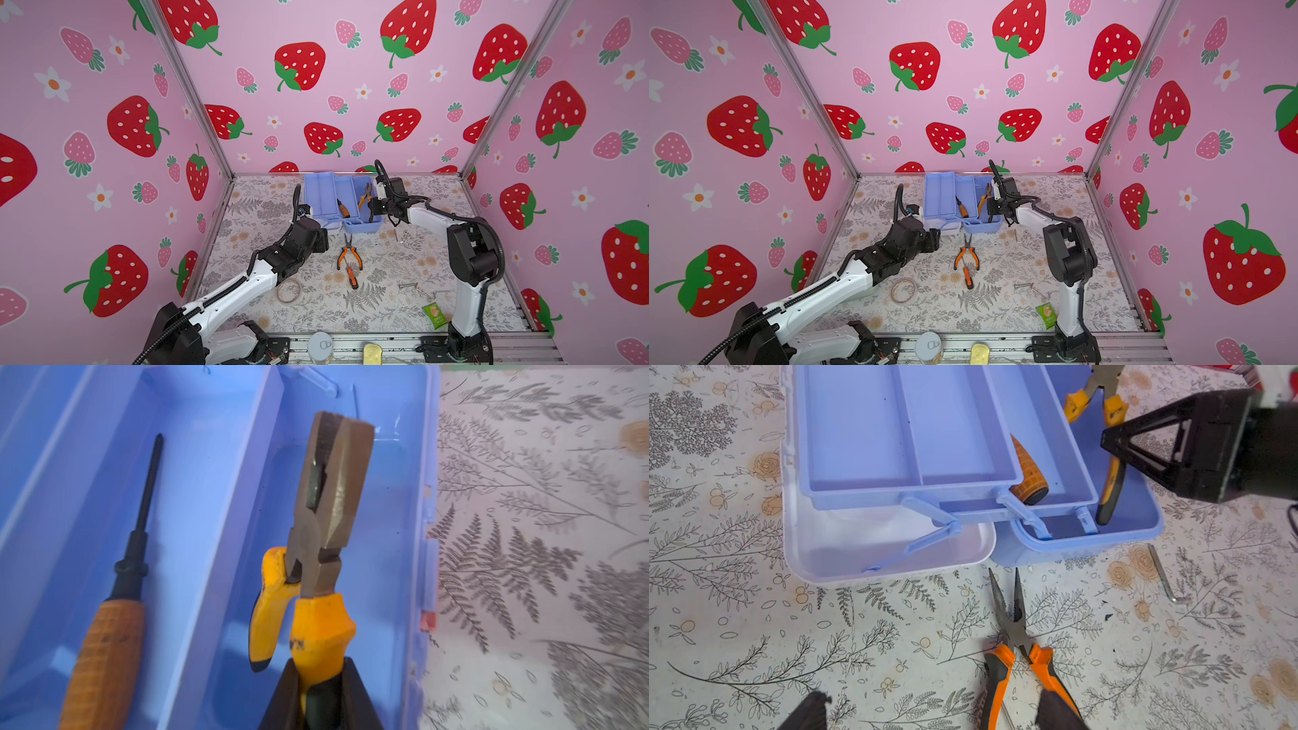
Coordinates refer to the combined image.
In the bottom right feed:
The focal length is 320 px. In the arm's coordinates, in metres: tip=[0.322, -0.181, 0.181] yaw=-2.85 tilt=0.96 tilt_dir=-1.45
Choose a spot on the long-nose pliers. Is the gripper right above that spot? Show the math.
Long-nose pliers: at (1016, 630)
Spot straight below the gripper: (878, 706)
Offset right in the picture ≈ 0.112 m
Offset up in the picture ≈ 0.054 m
Picture right, in the arm's axes = (cos(yaw), sin(yaw)) = (cos(-2.85), sin(-2.85)) = (-0.958, -0.287)
Picture up, in the arm's axes = (-sin(yaw), cos(yaw)) = (0.287, -0.958)
Move = offset right · picture right + offset up · picture up = 0.112 · (-0.958, -0.287) + 0.054 · (0.287, -0.958) = (-0.092, -0.084) m
Target = tip + move = (0.322, -0.181) + (-0.092, -0.084) = (0.230, -0.265) m
Length of the move = √((-0.092)² + (-0.084)²) = 0.125 m
Lined up (within 0.02 m)? 0.125 ≥ 0.02, so no
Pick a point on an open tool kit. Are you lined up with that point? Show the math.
Open tool kit: at (837, 389)
Spot straight below the gripper: (878, 706)
Offset right in the picture ≈ -0.050 m
Offset up in the picture ≈ 0.173 m
Picture right, in the arm's axes = (cos(yaw), sin(yaw)) = (cos(-2.85), sin(-2.85)) = (-0.958, -0.287)
Picture up, in the arm's axes = (-sin(yaw), cos(yaw)) = (0.287, -0.958)
Move = offset right · picture right + offset up · picture up = -0.050 · (-0.958, -0.287) + 0.173 · (0.287, -0.958) = (0.098, -0.151) m
Target = tip + move = (0.322, -0.181) + (0.098, -0.151) = (0.420, -0.332) m
Length of the move = √(0.098² + (-0.151)²) = 0.180 m
Lined up (within 0.02 m)? 0.180 ≥ 0.02, so no
